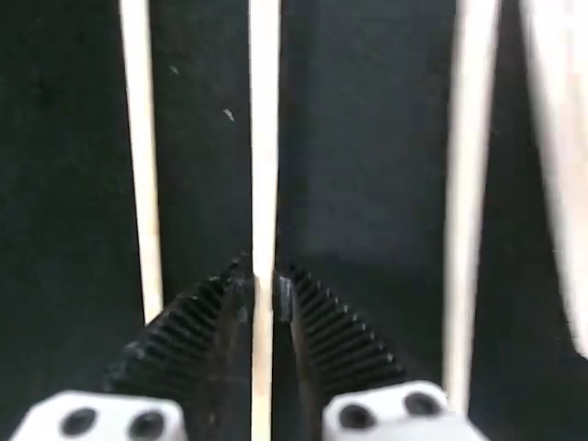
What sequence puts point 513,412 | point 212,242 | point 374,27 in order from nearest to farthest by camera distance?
1. point 374,27
2. point 212,242
3. point 513,412

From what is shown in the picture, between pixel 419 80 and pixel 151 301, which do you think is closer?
pixel 419 80

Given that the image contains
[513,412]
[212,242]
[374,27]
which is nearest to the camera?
[374,27]

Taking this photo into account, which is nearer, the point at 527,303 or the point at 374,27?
the point at 374,27

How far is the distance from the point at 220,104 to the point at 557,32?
86mm

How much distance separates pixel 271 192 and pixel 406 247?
4.6 cm

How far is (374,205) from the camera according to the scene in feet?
0.41

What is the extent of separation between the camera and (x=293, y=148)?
0.12 meters

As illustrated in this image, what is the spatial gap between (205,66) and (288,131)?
1.07 inches

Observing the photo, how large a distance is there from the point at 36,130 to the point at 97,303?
5.8cm

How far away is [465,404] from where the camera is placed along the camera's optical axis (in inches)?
6.23

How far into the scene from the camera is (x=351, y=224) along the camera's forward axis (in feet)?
0.41

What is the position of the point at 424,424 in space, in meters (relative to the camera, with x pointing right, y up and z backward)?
(0.023, -0.036, -0.072)

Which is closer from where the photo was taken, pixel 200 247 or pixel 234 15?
pixel 234 15

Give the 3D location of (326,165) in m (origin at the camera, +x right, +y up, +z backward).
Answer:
(0.011, 0.014, -0.118)

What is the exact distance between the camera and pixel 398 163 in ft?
0.39

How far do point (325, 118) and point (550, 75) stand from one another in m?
0.06

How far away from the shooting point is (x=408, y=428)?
7.1 cm

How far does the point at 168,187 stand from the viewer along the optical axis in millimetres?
122

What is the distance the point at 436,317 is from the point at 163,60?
0.378 feet

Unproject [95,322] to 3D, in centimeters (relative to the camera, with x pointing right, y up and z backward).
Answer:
(-6.6, -3.7, -14.2)

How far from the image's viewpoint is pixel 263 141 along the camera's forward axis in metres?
0.12

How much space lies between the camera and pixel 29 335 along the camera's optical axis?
14.4cm
